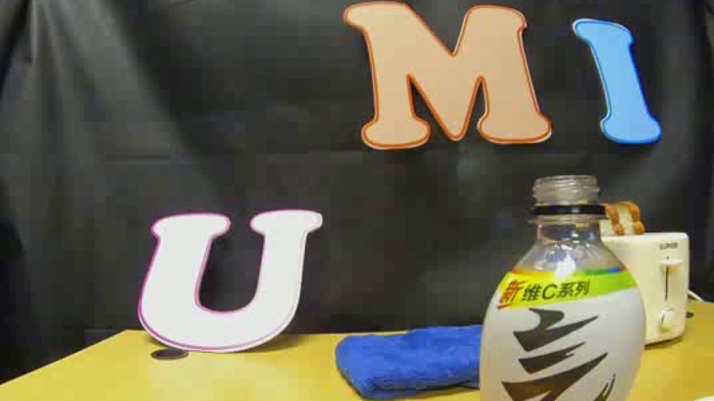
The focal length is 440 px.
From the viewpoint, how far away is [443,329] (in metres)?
0.600

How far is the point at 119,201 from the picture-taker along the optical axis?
68.1 cm

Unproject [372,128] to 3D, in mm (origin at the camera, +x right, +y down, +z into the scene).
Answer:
(30, -139, 729)

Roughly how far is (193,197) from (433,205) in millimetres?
424

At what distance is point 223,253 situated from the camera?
0.735m

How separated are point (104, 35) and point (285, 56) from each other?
386mm

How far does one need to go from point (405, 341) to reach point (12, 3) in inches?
41.46

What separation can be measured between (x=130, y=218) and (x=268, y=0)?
1.780 feet

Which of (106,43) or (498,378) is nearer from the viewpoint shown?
(498,378)

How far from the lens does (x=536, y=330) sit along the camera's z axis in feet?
0.414

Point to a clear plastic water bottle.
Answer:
[560, 336]

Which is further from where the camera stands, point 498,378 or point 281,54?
point 281,54

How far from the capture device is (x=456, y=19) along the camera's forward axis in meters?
0.769

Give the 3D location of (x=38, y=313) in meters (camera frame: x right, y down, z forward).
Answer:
(-0.563, 0.226, 0.584)

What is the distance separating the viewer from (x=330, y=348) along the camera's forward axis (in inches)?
24.23

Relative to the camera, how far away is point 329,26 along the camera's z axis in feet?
2.455

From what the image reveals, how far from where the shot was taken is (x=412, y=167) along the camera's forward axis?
74.6cm
